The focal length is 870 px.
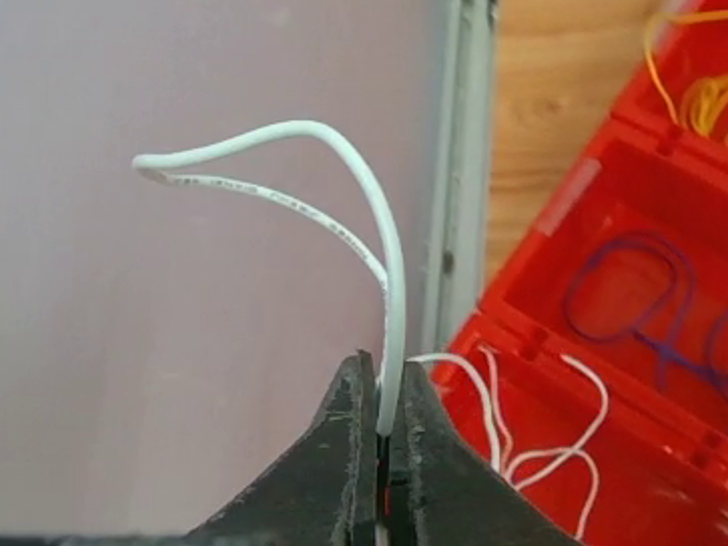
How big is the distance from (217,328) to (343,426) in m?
0.20

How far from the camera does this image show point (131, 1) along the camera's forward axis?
247 mm

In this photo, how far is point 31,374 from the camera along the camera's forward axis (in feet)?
0.68

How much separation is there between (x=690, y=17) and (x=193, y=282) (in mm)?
302

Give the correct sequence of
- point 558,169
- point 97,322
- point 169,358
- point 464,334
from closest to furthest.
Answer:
point 97,322 → point 169,358 → point 464,334 → point 558,169

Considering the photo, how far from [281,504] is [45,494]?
0.486 feet

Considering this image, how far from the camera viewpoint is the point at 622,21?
0.54 m

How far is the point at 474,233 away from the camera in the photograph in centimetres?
56.5

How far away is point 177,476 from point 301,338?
0.347 feet

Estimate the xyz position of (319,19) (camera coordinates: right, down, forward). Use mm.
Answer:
(-19, -112, 386)

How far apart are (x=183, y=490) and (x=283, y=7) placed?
0.629 ft

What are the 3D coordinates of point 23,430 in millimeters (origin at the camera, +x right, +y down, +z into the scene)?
(-80, 37, 205)

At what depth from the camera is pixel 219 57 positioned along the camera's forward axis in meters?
0.30

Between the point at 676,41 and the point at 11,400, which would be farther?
the point at 676,41

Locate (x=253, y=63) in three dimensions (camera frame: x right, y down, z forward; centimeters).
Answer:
(-4.1, -7.7, 32.2)

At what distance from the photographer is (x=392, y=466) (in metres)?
0.10

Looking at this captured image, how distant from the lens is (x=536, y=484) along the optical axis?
42.9cm

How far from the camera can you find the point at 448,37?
614 mm

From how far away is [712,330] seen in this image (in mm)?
455

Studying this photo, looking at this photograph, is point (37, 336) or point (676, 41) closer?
point (37, 336)

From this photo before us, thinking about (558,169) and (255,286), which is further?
(558,169)

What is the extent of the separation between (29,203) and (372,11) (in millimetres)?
292

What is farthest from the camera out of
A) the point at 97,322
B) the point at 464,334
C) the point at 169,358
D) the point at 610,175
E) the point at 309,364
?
the point at 610,175
